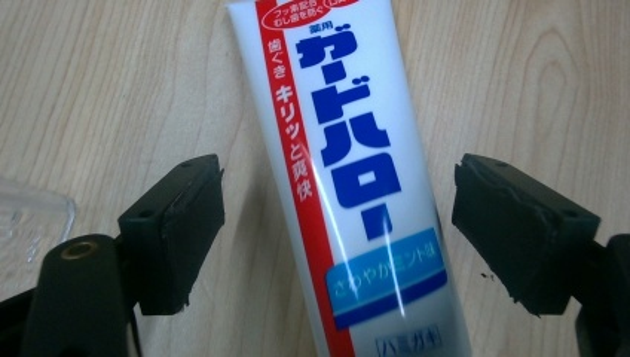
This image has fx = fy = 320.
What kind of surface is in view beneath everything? A light wood-grain surface.
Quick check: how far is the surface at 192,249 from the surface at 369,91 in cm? 6.6
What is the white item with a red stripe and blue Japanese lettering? It is a tube of toothpaste.
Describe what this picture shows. A white, red and blue tube of Japanese toothpaste lies on a light wood-grain surface between the two black fingers of a gripper, with part of a clear plastic object at the left edge.
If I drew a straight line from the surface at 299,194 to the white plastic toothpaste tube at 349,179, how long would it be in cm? 1.5
